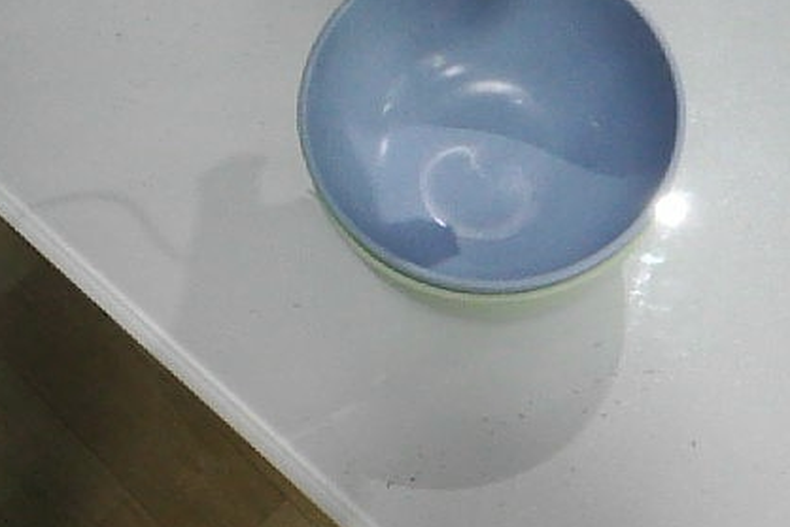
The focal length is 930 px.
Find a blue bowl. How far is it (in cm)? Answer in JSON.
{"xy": [488, 118], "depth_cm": 38.4}
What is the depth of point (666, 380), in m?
0.36
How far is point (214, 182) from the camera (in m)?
0.41
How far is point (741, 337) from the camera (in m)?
0.37
